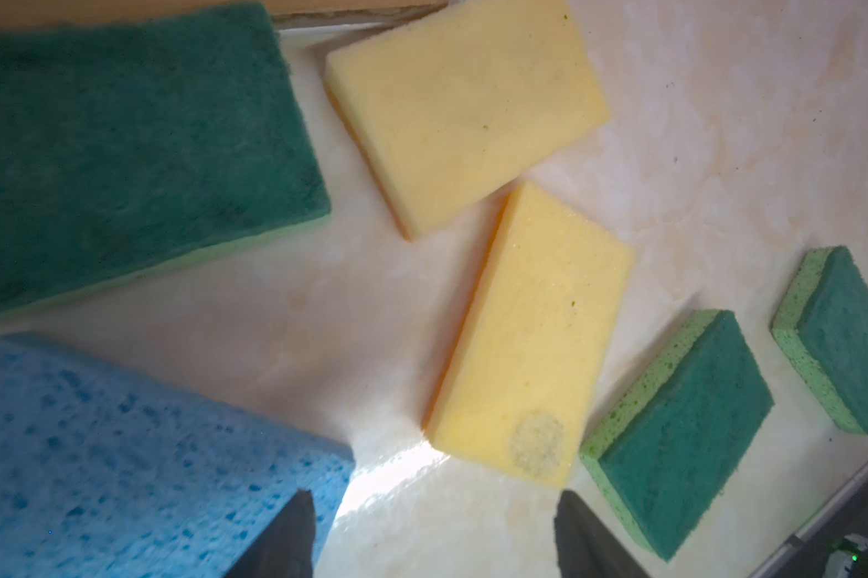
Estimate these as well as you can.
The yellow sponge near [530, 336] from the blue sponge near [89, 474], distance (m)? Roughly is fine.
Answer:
0.16
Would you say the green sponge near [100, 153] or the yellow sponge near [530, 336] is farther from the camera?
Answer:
yellow sponge
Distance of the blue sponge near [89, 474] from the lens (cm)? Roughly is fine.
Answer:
11
